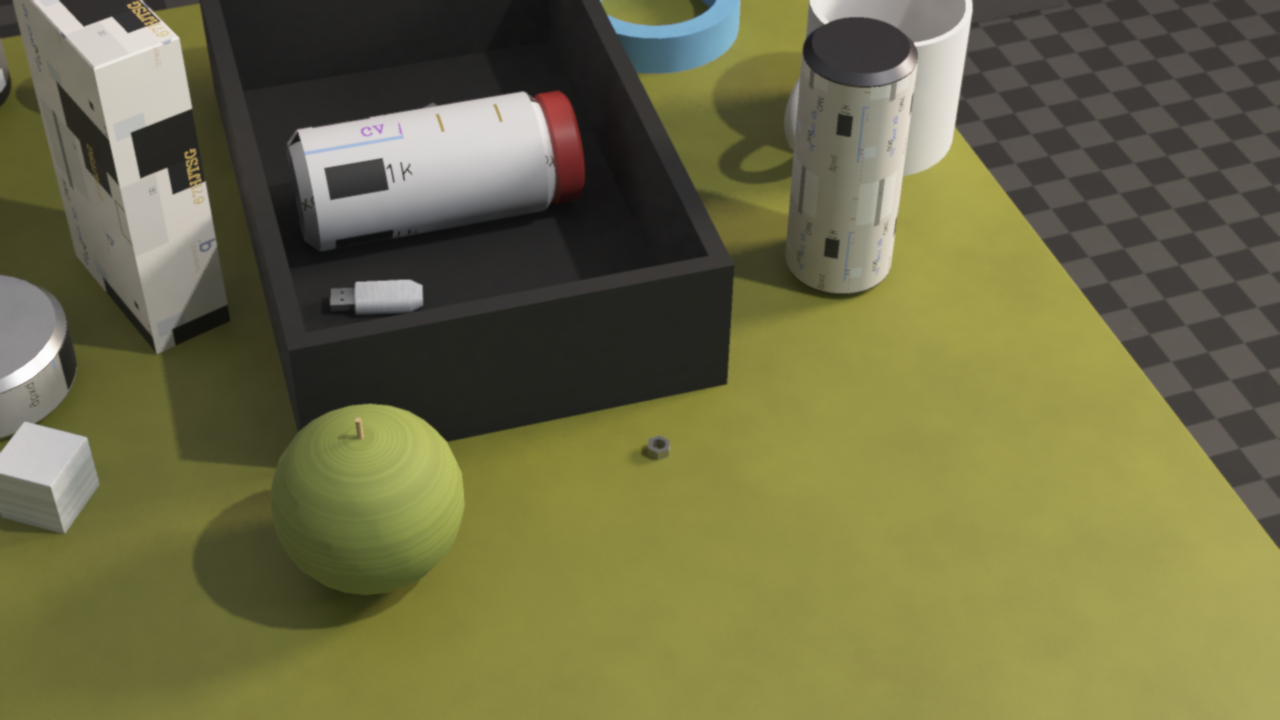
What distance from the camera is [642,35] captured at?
109.0 cm

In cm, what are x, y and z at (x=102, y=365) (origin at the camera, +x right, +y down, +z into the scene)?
(-25.6, 0.3, 93.0)

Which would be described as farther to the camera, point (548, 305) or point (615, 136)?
point (615, 136)

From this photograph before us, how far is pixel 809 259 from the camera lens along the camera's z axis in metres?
0.959

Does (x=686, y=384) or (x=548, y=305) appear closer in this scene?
(x=548, y=305)

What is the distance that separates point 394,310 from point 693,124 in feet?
0.719

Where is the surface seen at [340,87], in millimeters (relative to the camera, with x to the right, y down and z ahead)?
(-166, -151, 1087)

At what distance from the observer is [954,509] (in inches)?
34.27

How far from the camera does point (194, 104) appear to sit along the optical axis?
1080 millimetres

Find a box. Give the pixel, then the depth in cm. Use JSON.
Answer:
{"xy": [127, 161], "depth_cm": 85.9}

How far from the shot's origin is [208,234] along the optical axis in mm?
912

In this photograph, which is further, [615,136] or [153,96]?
[615,136]

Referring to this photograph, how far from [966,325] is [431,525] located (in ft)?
1.001

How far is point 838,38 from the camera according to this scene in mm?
899

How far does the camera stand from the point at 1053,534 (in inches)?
33.88

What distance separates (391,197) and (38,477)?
222 mm

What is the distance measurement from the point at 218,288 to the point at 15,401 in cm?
11.0

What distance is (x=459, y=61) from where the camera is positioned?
110.7 centimetres

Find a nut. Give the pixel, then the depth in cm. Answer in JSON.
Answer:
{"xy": [658, 443], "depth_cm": 89.4}
